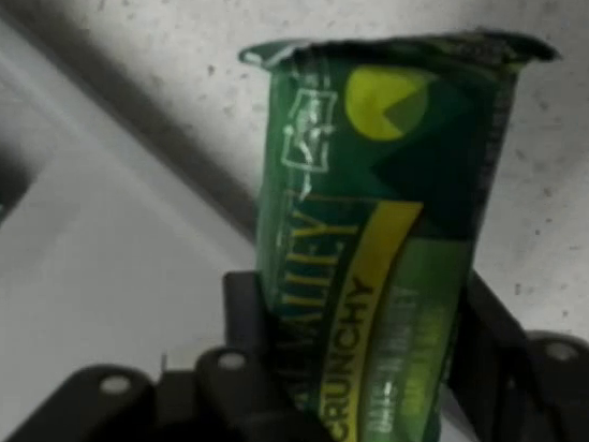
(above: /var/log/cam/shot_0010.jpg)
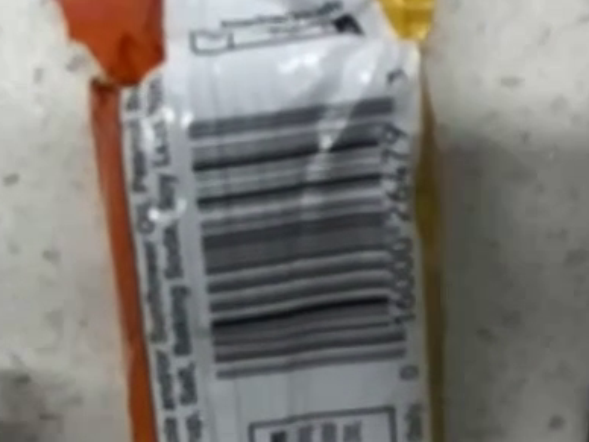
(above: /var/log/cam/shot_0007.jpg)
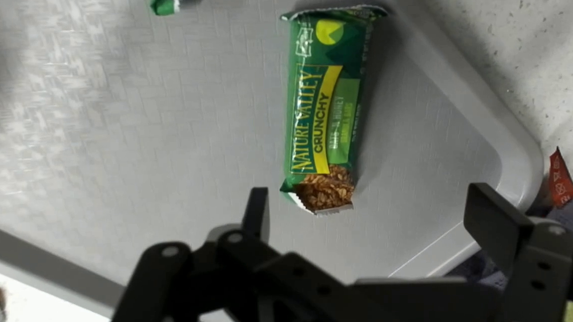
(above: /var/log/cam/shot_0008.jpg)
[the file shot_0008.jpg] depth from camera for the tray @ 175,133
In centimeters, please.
Close to 22.9 centimeters.
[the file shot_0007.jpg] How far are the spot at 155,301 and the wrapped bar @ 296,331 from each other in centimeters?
Looks like 1.7 centimeters.
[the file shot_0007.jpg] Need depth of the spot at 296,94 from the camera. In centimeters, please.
About 13.1 centimeters.
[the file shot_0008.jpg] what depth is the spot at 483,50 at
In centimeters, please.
That's 21.7 centimeters.
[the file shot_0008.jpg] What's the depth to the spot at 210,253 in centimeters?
Roughly 11.6 centimeters from the viewpoint.
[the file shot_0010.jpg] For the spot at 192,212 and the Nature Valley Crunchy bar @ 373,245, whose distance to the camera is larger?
The spot at 192,212, by depth.
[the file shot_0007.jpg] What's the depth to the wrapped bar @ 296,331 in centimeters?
Somewhere near 13.5 centimeters.
